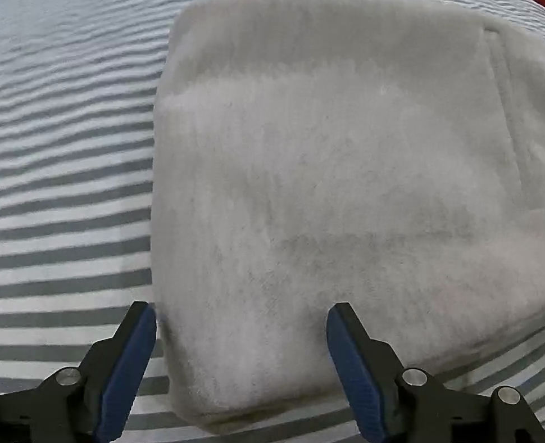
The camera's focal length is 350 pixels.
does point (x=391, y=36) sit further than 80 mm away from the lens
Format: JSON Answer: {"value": true}
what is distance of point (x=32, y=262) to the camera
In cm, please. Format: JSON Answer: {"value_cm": 14.3}
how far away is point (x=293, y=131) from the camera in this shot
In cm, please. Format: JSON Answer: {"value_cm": 14.3}
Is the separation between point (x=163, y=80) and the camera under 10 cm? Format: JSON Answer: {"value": false}
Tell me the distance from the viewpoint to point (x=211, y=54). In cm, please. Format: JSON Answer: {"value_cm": 15.7}
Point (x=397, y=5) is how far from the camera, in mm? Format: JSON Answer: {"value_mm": 156}
